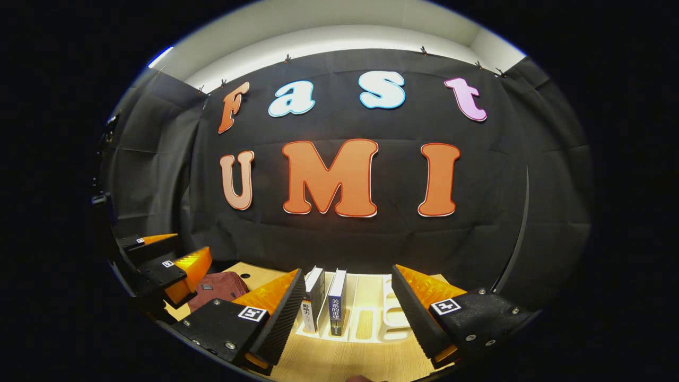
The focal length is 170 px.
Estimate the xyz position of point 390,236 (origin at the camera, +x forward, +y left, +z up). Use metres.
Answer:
(0.609, -0.189, -0.175)

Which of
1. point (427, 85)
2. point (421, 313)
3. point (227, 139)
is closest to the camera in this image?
point (421, 313)

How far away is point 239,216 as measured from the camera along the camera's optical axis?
0.74 meters

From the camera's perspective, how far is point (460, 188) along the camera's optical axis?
0.53 meters

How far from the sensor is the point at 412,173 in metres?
0.54

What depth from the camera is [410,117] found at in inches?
21.30

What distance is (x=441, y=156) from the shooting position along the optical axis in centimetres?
52.0

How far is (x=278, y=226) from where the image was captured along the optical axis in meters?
0.69

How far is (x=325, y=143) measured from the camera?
0.59 m

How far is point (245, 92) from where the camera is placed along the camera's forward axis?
0.68m

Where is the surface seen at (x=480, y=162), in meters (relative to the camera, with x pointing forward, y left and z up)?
(0.499, -0.561, 0.149)

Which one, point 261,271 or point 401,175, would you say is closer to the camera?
point 401,175

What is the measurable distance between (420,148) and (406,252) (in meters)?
0.46

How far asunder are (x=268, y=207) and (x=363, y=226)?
0.40 meters

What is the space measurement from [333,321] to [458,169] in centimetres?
68.5

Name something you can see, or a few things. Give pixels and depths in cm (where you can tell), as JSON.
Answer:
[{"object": "schoolbag", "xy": [216, 289], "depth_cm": 39.9}, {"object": "white bookshelf", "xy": [382, 323]}, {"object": "dark blue book", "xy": [337, 302], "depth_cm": 31.3}, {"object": "white-spined book", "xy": [314, 300], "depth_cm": 34.4}]

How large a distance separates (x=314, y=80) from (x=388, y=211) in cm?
72.8

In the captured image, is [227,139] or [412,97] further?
[227,139]
